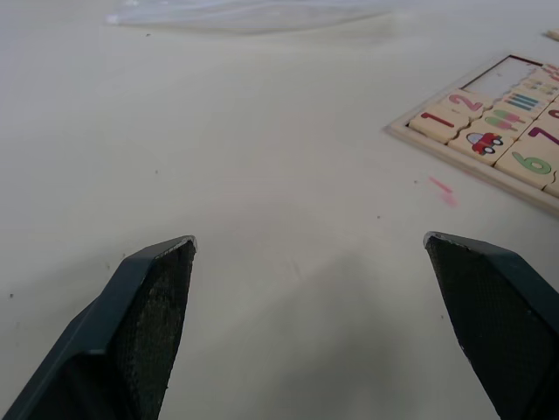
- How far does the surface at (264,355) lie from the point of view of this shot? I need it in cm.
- 11.5cm.
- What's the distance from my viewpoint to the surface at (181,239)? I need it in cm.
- 9.5cm.
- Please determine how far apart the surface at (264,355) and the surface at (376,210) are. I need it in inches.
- 3.5in.
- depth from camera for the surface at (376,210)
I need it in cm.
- 16.7cm.
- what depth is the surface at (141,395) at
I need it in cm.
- 6.3cm.
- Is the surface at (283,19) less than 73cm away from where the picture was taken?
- Yes.
